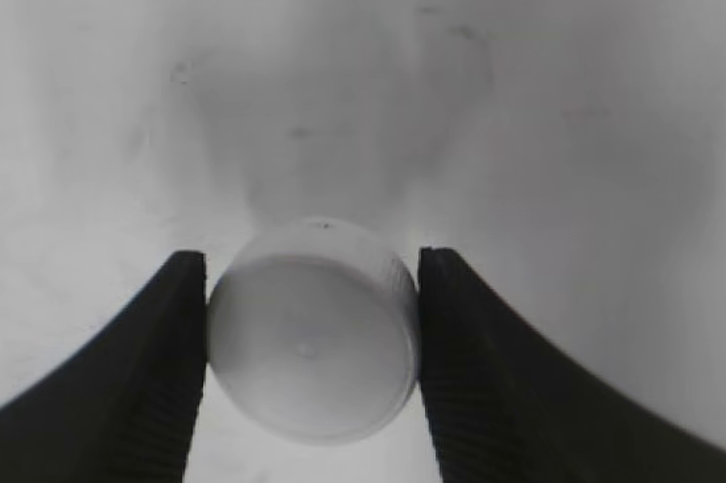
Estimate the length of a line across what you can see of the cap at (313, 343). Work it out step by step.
True size ≈ 4.0 cm
Opposite edges: (313, 221), (313, 442)
Size in the image = 442 − 221 = 221 px
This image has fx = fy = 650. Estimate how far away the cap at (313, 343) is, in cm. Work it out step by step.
Distance from the camera = focal length × true size ÷ size in the image = 650 × 4.0 ÷ 221 = 11.8 cm
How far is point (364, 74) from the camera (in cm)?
13.3
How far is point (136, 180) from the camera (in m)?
0.144
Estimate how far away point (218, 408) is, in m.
0.157
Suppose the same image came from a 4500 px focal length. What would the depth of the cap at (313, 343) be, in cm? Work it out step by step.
Distance from the camera = focal length × true size ÷ size in the image = 4500 × 4.0 ÷ 221 = 81.4 cm
